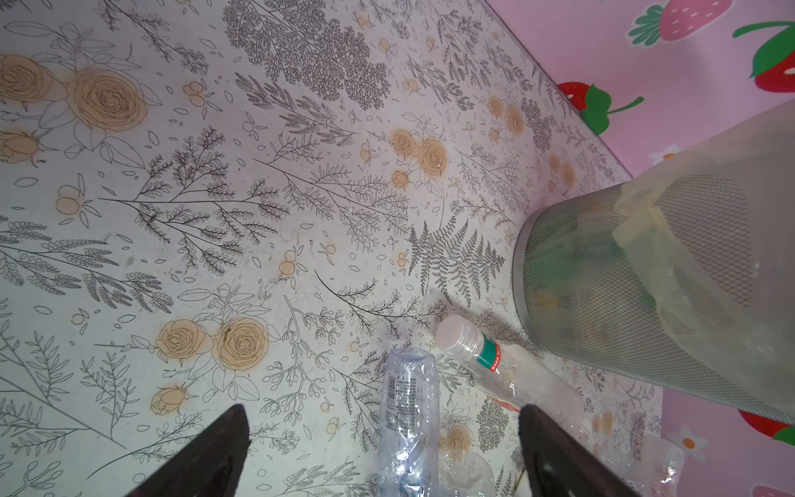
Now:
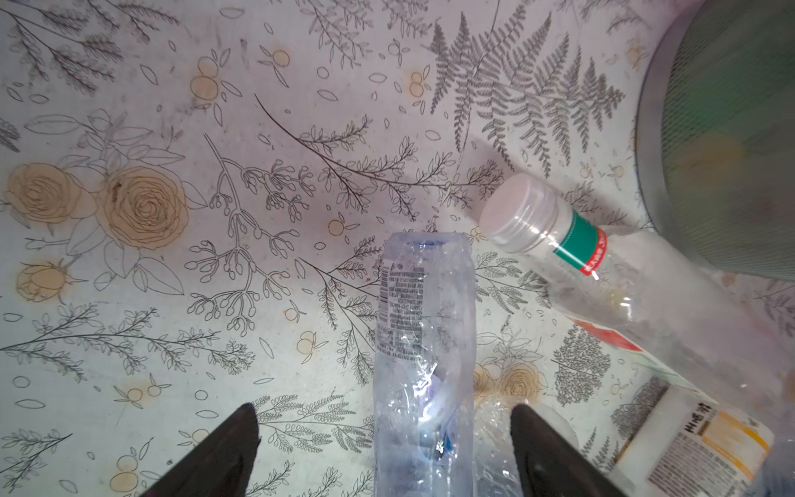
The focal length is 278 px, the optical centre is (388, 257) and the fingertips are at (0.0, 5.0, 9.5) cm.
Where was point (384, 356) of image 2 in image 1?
[393, 432]
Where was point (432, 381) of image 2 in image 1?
[419, 446]
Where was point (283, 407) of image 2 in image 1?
[314, 475]
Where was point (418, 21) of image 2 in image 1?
[403, 226]
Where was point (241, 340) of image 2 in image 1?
[291, 428]
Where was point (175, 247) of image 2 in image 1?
[258, 368]
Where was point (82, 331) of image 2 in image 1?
[188, 433]
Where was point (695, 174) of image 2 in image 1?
[540, 309]
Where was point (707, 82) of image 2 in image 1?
[540, 264]
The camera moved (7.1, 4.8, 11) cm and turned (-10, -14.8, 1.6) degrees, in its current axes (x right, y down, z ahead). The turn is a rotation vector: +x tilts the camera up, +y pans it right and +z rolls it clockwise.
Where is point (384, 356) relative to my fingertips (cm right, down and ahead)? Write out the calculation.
In image 1: (393, 432)
Lens distortion: small
With the camera's turn undone = (393, 432) rotated by (10, 14.8, -1.6) degrees = (467, 374)
Disparity in x = 467 - 384 = 83 px
Pixels from centre = 467 - 388 = 79 px
Depth = (focal length × move right - pixels from centre × move ahead) / disparity = (278 × 7.1 - 79 × 11) / 83 = (1973.8 - 869) / 83 = 1104.8 / 83 = 13.3 cm
Right of the camera ≈ -0.2 cm
Down from the camera ≈ 4.4 cm
From the fingertips = (right, down, depth) - fingertips = (-0.2, 4.4, 13.3) - (0.0, 5.0, 9.5) = (-0.2, -0.6, 3.8) cm
Between the fingers? no
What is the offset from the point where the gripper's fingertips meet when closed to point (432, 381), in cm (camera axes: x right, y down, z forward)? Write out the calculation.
In image 1: (419, 446)
Lens distortion: small
With the camera's turn undone = (419, 446) rotated by (10, 14.8, -1.6) degrees = (493, 389)
Disparity in x = 493 - 432 = 61 px
Pixels from centre = 493 - 388 = 105 px
Depth = (focal length × move right - pixels from centre × move ahead) / disparity = (278 × 7.1 - 105 × 11) / 61 = (1973.8 - 1155) / 61 = 818.8 / 61 = 13.4 cm
Right of the camera ≈ 2.1 cm
Down from the camera ≈ 5.5 cm
From the fingertips = (right, down, depth) - fingertips = (2.1, 5.5, 13.4) - (0.0, 5.0, 9.5) = (2.1, 0.5, 3.9) cm
Between the fingers? no
